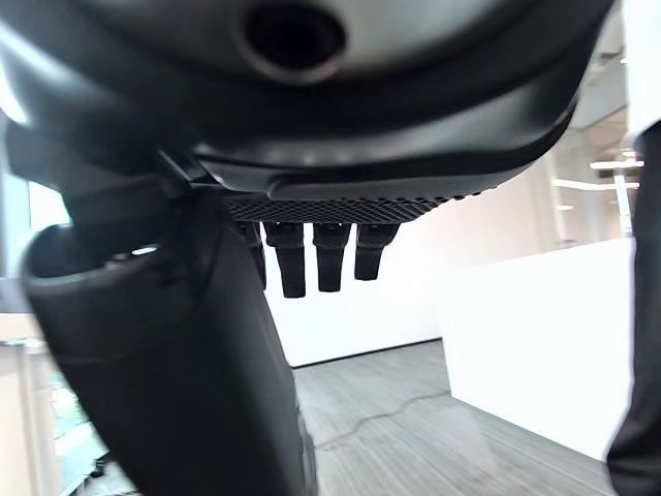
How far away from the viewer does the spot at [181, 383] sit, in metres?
Approximately 0.060 metres.
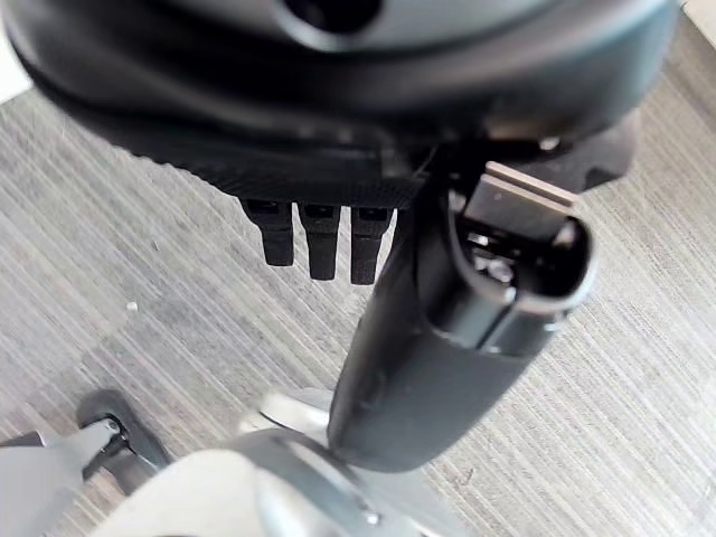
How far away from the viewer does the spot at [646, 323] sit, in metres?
Approximately 0.709 metres.
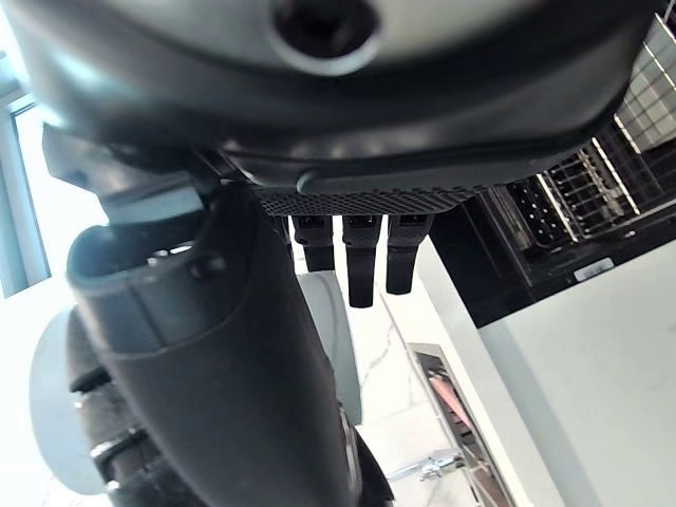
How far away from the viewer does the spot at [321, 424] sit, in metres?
Approximately 0.074 metres.
